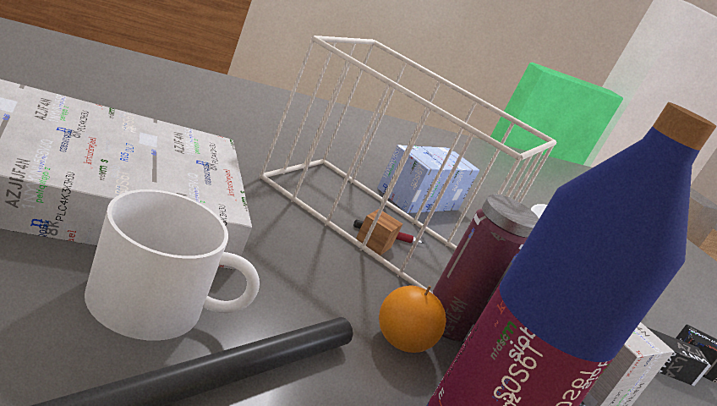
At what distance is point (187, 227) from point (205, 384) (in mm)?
145

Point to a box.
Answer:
[423,178]

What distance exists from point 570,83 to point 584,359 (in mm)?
1371

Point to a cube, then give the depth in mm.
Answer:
(380, 232), 743 mm

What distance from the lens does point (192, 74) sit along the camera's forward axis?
1029mm

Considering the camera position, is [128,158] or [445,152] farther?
[445,152]

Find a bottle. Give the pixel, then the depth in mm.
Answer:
(583, 276), 383 mm

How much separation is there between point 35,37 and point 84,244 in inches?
19.29

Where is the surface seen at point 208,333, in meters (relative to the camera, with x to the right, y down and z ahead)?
(-0.122, 0.106, 0.521)

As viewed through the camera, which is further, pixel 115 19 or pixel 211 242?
pixel 115 19

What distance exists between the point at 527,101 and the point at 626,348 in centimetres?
110.2

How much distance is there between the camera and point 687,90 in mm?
1801

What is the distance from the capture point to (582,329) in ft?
1.289

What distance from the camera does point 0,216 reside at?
52.4cm

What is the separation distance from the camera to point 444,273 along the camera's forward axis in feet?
2.138

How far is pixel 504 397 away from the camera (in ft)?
1.390

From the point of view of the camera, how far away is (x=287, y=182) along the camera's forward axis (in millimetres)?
824

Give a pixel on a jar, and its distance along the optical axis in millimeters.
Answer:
(482, 261), 613 millimeters

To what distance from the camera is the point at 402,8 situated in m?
2.814

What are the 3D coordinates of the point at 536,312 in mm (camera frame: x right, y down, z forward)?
(112, 69, 404)
